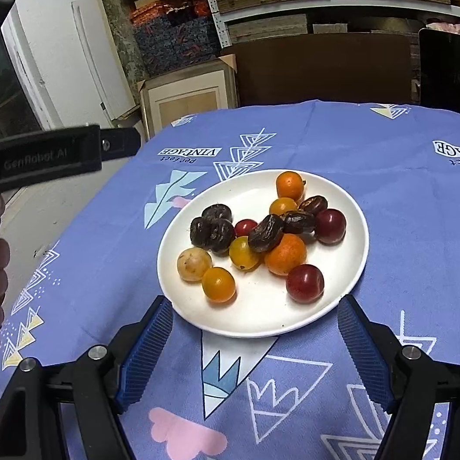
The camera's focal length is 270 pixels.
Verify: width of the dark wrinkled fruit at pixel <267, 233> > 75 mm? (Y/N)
N
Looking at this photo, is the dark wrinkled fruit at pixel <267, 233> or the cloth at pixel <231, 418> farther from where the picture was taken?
dark wrinkled fruit
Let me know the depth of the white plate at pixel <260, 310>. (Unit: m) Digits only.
0.274
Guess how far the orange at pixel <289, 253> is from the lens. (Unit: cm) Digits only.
27.4
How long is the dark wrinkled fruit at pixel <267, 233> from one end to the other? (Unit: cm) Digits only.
4.7
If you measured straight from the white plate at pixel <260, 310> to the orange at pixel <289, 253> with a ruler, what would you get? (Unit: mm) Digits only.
67
